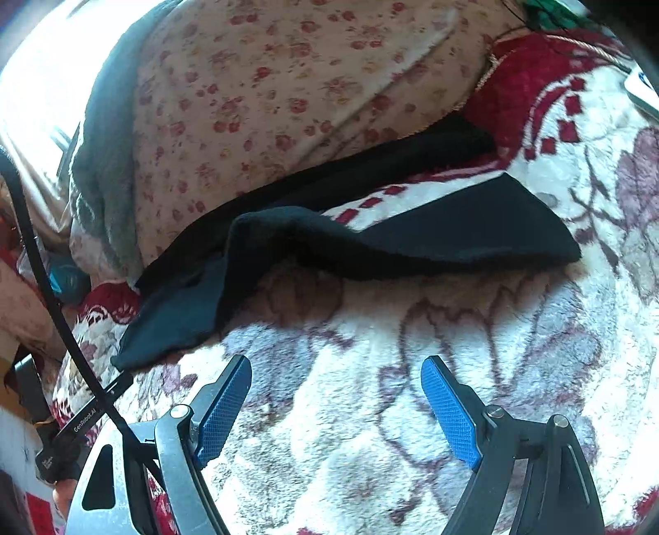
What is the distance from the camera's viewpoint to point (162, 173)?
385mm

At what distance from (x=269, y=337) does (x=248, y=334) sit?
0.078ft

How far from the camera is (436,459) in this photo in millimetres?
93

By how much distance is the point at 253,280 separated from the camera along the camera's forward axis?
0.21m

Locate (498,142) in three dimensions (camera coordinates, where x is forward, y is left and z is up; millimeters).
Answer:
(205, -190, 171)

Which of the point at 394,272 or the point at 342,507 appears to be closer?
the point at 342,507

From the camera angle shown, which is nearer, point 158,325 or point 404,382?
point 404,382

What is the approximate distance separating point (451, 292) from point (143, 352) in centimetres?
37.5

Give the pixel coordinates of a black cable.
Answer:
[46, 289]

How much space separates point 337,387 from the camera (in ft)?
0.46

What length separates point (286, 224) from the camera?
13.8 cm

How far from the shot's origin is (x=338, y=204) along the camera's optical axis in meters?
0.28

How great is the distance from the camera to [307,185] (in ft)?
0.99

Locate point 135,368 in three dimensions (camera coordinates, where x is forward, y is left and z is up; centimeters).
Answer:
(28.7, 29.7, -11.5)

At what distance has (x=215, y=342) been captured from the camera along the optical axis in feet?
0.72

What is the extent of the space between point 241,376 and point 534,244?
16.1 cm

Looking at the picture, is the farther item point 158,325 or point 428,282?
point 158,325

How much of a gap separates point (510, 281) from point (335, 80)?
0.34 metres
